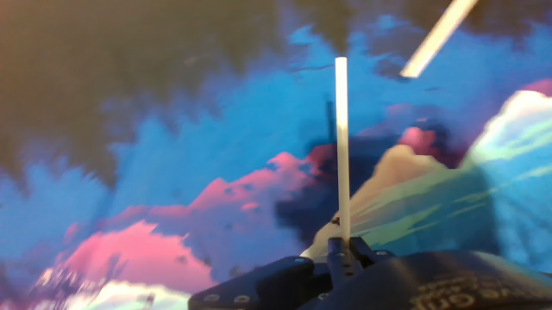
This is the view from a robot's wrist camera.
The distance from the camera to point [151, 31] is 38 centimeters.
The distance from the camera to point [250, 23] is 39 centimeters.
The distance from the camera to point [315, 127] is 41 centimeters.
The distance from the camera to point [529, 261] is 46 centimeters.
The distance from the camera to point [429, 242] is 45 centimeters.
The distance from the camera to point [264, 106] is 41 centimeters.
